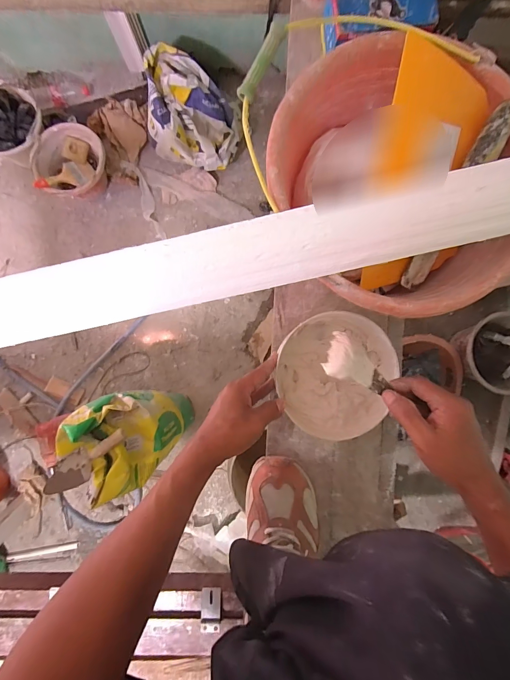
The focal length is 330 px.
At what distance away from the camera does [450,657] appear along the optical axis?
4.94 inches

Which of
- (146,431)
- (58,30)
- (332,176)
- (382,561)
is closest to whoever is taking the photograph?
(382,561)

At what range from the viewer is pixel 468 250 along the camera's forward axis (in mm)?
406

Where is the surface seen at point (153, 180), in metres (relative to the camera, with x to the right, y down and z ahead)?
(-0.404, -0.637, 1.326)

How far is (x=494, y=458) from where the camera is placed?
1.309 metres

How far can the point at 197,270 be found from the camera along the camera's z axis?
32.5cm

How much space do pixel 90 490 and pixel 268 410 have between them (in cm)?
73.0

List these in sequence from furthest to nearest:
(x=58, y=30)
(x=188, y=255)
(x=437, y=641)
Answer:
(x=58, y=30) > (x=188, y=255) > (x=437, y=641)

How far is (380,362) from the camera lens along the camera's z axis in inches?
20.44

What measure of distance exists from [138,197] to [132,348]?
60.3cm

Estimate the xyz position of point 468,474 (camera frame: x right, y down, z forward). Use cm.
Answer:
(21.7, 13.7, 33.8)

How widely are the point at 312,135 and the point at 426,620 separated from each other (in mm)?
455

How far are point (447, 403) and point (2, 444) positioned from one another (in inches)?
62.16

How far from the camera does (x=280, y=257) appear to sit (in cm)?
32.5

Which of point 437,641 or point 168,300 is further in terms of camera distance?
point 168,300

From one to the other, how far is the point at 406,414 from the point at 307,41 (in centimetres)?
59.2

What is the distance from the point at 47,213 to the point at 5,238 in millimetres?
191

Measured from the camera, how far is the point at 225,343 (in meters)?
1.327

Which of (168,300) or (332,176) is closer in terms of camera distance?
(168,300)

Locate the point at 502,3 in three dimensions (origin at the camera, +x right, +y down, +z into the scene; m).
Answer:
(0.453, -0.616, 0.608)

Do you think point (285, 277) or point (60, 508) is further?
point (60, 508)

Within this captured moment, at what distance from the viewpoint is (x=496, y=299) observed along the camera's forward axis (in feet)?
4.151

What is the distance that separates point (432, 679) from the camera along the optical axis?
12.3 cm
